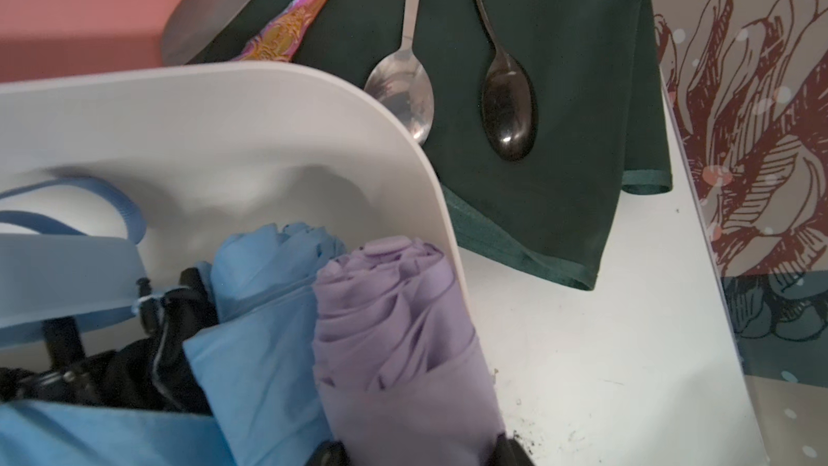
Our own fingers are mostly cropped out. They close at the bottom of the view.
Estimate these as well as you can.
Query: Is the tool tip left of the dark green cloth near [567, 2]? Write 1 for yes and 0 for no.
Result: 1
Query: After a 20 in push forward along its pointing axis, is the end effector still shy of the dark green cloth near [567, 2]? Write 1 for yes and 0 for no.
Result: 0
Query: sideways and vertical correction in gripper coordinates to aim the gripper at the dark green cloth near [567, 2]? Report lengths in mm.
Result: right 92 mm; up 123 mm
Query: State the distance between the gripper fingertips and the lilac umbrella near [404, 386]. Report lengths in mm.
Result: 24 mm
